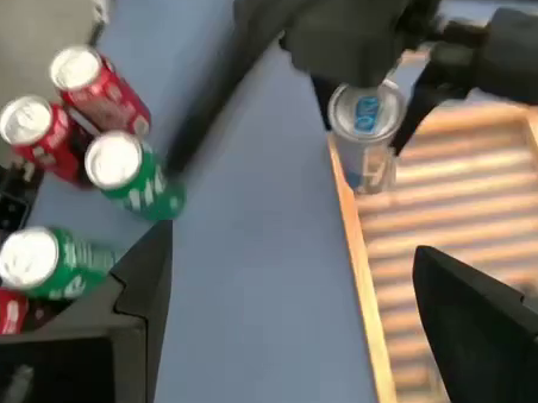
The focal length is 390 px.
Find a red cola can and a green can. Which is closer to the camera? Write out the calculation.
Red cola can: at (42, 132), depth ≈ 37.3 cm
Green can: at (52, 265), depth ≈ 32.6 cm
Depths: 32.6 < 37.3
Answer: green can
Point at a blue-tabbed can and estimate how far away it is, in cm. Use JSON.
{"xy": [366, 108], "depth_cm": 26.1}
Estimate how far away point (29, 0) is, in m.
1.678
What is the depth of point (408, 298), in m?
0.412
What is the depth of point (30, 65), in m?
1.555
